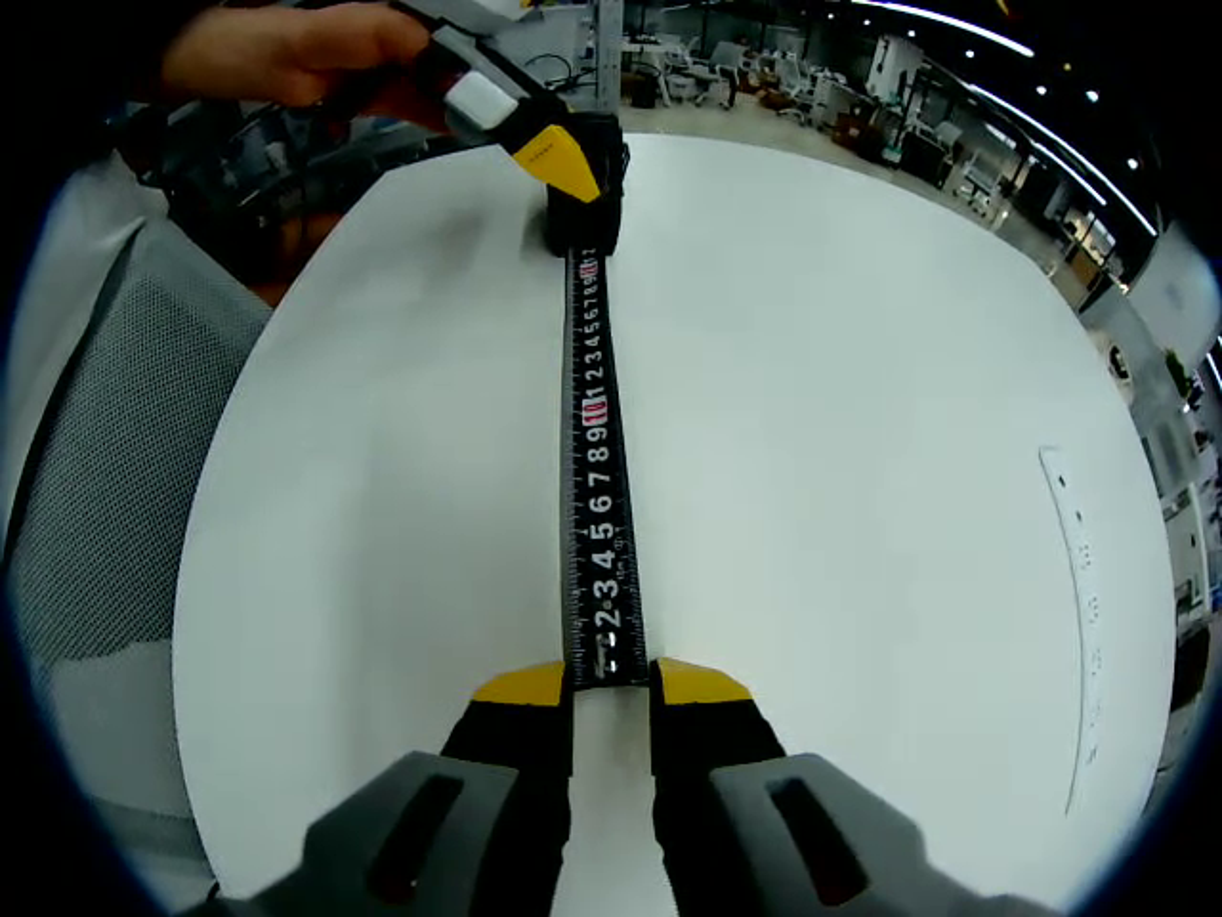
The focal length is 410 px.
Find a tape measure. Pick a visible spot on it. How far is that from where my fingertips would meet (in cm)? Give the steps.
Where the fingertips would meet: at (631, 656), depth ≈ 12.5 cm
Tape measure: at (604, 625), depth ≈ 11.8 cm
Forward = object depth - fingertip depth = 11.8 - 12.5 = -0.7 cm
Right of the fingertips ≈ -0.9 cm
Down from the fingertips ≈ -1.5 cm
Straight-line distance = sqrt(forward^2 + right^2 + down^2) = sqrt((-0.7)^2 + (-0.9)^2 + (-1.5)^2) = 1.9 cm
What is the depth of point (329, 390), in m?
0.179
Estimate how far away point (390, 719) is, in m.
0.114
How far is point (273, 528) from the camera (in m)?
0.144
